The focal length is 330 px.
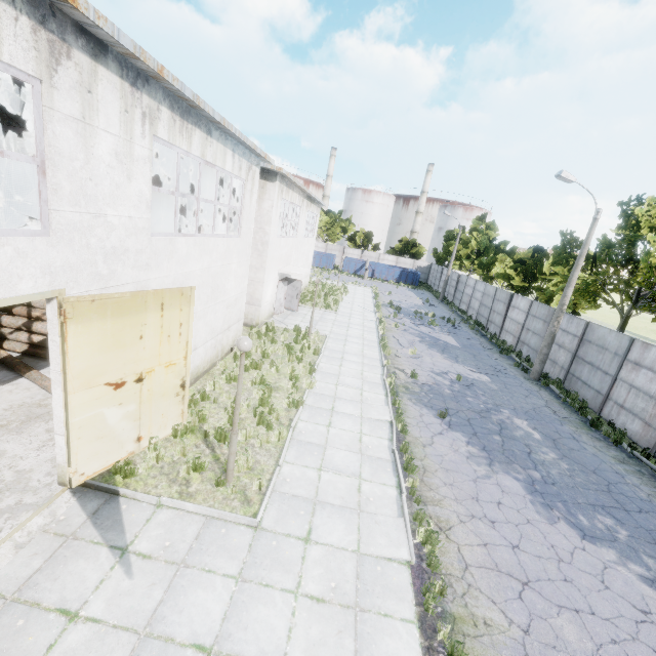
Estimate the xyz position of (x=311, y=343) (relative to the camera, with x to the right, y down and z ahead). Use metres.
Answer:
(-0.84, 0.79, 16.34)

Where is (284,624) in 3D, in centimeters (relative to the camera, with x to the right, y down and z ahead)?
(-66, 449, 496)

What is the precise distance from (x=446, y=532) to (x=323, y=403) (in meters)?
5.48

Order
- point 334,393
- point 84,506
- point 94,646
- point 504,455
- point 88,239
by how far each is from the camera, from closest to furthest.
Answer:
point 94,646, point 88,239, point 84,506, point 504,455, point 334,393

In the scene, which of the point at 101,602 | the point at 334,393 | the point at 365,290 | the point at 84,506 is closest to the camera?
the point at 101,602

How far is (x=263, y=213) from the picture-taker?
16312 mm

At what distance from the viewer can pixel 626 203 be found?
1847 cm

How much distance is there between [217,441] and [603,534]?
9.74 m

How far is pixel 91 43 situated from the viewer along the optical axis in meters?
5.08

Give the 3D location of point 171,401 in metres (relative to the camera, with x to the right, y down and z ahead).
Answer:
(-3.85, 1.81, 8.09)

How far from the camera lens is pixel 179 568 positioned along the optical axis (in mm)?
5469

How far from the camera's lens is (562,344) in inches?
719

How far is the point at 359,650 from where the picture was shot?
4.82 meters

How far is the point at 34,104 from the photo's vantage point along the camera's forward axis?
4504 millimetres

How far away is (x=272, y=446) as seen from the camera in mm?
8836

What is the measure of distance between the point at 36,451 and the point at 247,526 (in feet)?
16.3

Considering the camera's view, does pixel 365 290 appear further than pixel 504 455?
Yes

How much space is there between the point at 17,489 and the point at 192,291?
4.97 metres

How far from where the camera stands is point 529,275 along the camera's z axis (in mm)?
30281

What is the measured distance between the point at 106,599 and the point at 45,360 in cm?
894

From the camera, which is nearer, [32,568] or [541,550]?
[32,568]

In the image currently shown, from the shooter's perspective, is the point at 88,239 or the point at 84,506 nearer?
the point at 88,239

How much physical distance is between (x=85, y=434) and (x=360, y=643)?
5.99m
